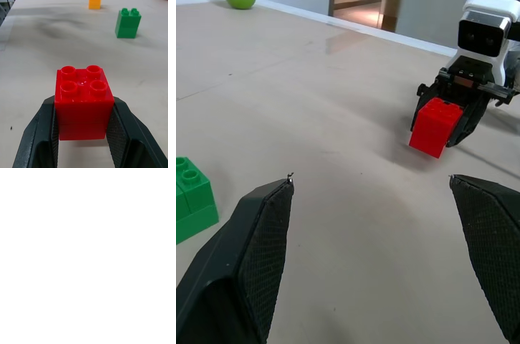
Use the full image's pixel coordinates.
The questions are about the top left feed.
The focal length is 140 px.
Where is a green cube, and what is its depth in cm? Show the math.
Position in the image: (127, 22)
Edges: (125, 38), (130, 9)
Size in pixels = sqrt((130 - 125)^2 + (38 - 9)^2) = 29 px
Real size ≈ 4.6 cm
Depth = focal length * real size / size in pixels = 140 * 4.6 / 29 = 22.2 cm
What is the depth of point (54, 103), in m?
0.07
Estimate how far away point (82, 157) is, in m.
0.08
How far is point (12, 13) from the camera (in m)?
0.35
